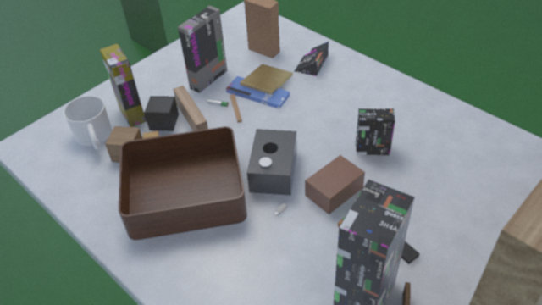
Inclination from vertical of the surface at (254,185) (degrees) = 0
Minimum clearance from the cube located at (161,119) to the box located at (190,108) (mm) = 6
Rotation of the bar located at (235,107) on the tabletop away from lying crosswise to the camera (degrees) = 77
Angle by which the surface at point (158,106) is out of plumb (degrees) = 90
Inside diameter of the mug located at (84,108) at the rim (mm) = 74
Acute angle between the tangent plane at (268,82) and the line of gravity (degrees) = 80
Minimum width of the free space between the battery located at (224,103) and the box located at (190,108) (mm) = 33
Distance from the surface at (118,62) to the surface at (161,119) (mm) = 135
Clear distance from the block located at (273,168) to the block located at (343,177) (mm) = 24
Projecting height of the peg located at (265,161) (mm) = 8
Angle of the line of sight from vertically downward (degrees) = 44
